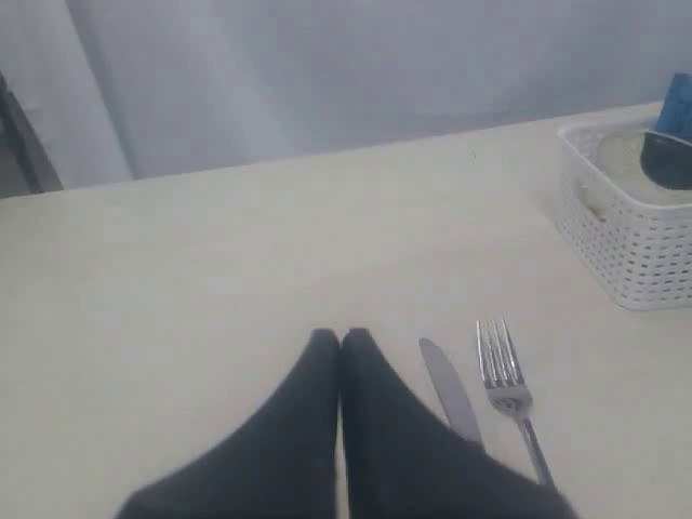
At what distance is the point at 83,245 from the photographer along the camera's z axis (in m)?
0.538

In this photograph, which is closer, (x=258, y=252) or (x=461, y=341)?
(x=461, y=341)

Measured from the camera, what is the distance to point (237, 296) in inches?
17.60

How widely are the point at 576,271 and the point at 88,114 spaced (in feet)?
2.006

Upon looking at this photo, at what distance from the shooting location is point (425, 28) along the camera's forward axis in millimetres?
695

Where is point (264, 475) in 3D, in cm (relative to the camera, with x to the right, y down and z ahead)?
(-0.9, 2.7, 6.0)

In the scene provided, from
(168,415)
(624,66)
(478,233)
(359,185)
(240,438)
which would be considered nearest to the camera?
(240,438)

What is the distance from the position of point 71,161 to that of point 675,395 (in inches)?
28.69

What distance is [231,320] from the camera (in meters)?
0.421

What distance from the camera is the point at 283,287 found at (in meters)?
0.452

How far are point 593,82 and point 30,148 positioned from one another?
0.783 metres

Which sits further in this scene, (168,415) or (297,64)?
(297,64)

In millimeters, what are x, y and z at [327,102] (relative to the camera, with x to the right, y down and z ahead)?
(-23, -182, 727)

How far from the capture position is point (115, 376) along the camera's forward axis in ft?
1.245

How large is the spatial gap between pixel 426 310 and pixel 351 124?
405 millimetres

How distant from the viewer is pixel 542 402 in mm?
329

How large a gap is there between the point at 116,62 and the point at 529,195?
515 millimetres

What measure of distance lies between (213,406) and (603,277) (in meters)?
0.300

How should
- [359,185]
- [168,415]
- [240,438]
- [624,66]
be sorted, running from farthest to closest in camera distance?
[624,66] → [359,185] → [168,415] → [240,438]

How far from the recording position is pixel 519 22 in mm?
710

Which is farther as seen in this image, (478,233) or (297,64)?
(297,64)

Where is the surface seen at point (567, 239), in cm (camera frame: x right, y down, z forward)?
(19.6, 0.3, 47.0)

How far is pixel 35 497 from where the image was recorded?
303mm
